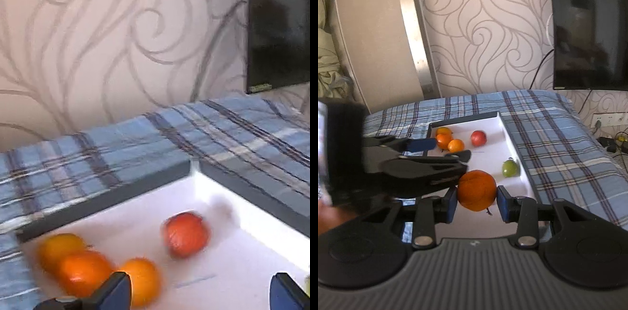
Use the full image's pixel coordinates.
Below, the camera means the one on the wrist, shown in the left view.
Does the red fruit seen at (184, 233) stretch wider than 7.6 centimetres? Answer yes or no.
No.
For this image, determine the depth of the red fruit seen at (184, 233). [cm]
~29.0 centimetres.
